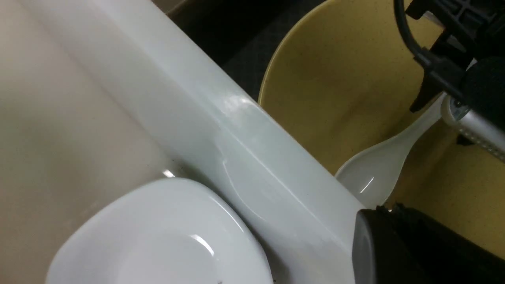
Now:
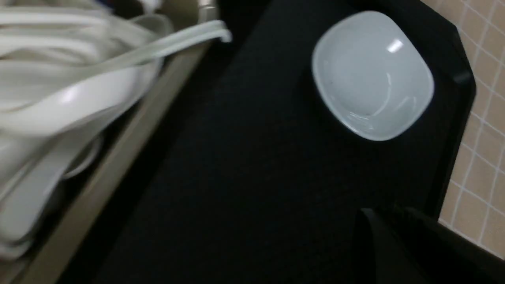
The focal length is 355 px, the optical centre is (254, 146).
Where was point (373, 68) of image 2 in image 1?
out of view
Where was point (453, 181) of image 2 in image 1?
out of view
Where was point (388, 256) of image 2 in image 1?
on the gripper
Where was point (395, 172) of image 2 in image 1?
out of view
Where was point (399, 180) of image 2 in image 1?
out of view
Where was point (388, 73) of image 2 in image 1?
out of view
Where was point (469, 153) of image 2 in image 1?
out of view
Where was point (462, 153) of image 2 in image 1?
out of view
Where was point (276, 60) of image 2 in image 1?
out of view
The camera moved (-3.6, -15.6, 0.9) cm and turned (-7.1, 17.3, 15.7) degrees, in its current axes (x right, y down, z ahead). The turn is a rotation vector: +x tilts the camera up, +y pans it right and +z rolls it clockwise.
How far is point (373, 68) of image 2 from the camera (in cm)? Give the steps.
In image 1: out of view, so can't triangulate
Depth by eye ≈ 38.6 cm
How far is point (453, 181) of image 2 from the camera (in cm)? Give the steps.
In image 1: out of view, so can't triangulate
Depth by eye ≈ 40.1 cm
